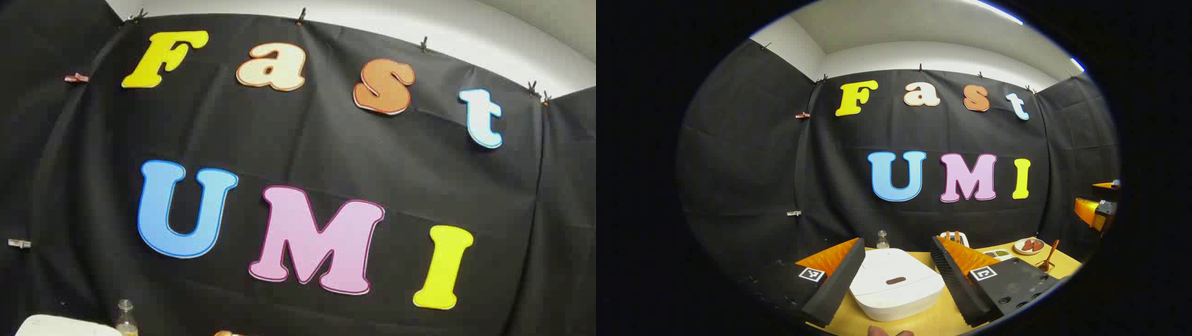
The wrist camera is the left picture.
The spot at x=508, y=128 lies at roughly 38 inches from the camera.
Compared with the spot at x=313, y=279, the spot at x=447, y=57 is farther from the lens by 12 inches.
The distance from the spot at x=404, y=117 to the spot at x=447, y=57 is 19 inches.
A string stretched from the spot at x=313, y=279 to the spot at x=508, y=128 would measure 40 inches.
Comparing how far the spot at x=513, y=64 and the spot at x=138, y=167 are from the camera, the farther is the spot at x=513, y=64.
